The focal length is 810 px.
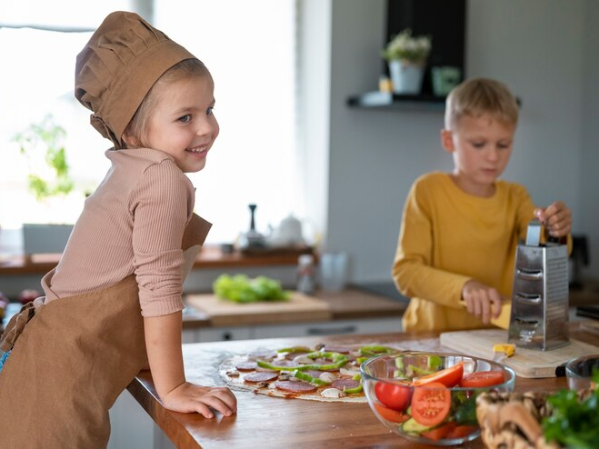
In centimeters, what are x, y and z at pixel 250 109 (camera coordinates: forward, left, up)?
(374, 23, 53)

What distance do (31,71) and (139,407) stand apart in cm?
212

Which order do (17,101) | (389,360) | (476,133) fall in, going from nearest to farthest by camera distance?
(389,360) → (476,133) → (17,101)

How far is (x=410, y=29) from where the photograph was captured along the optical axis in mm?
3574

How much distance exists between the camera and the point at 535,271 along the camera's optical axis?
1.63 metres

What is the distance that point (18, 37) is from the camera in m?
3.36

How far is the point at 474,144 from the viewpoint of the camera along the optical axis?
7.03 ft

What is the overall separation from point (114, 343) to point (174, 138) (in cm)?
36

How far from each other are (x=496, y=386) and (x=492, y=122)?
1.17m

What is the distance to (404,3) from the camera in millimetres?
3611

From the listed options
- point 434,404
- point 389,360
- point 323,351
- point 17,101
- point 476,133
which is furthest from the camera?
point 17,101

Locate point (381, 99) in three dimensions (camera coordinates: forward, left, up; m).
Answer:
(3.40, -0.34, 0.52)

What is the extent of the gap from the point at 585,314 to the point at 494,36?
7.27ft

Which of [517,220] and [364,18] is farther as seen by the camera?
[364,18]

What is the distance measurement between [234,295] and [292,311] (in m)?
0.28

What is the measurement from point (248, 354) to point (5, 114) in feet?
7.18

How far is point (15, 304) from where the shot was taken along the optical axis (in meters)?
3.09

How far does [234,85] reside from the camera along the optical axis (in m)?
3.71

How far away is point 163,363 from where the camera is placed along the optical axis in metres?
1.29

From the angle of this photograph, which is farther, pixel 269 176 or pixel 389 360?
pixel 269 176

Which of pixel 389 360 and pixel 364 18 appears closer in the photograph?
pixel 389 360

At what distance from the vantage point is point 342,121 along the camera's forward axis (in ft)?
11.9

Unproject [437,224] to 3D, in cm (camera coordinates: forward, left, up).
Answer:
(222, -38, 0)
